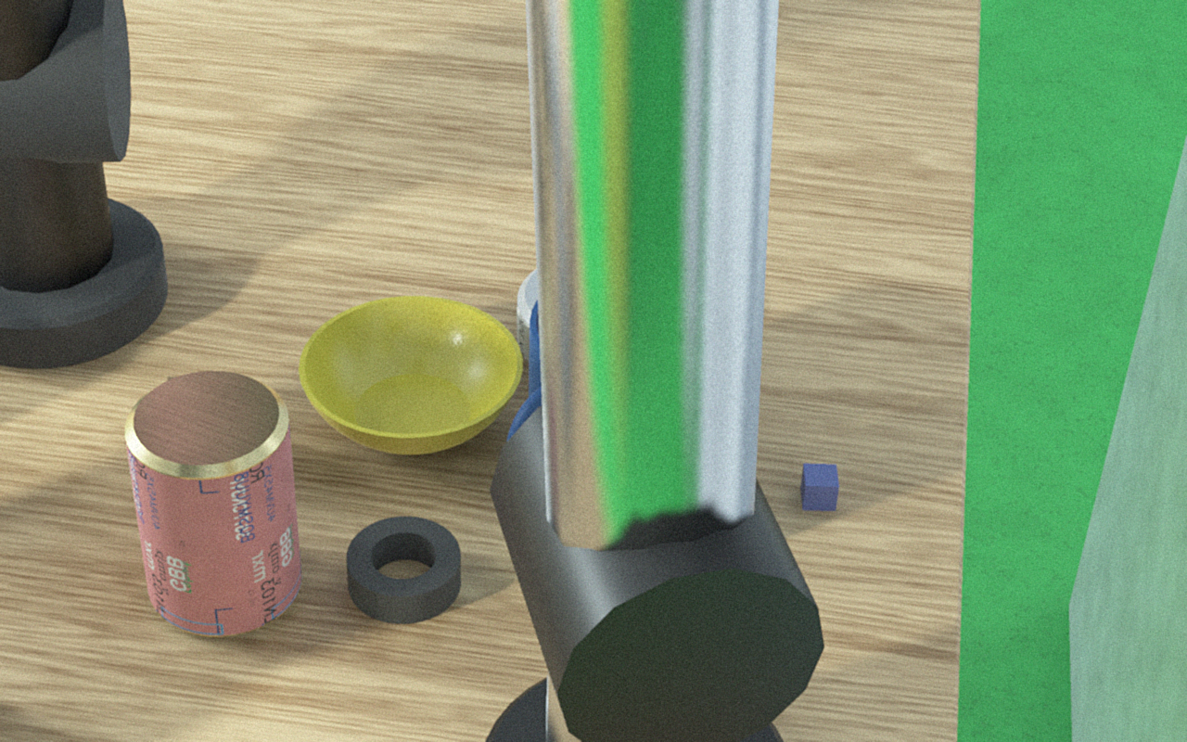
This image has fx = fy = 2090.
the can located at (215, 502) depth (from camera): 36.9 inches
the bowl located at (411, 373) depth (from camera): 45.1 inches
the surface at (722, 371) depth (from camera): 28.1 inches
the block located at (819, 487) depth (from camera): 42.0 inches
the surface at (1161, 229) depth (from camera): 104.2 inches
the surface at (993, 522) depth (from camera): 87.5 inches
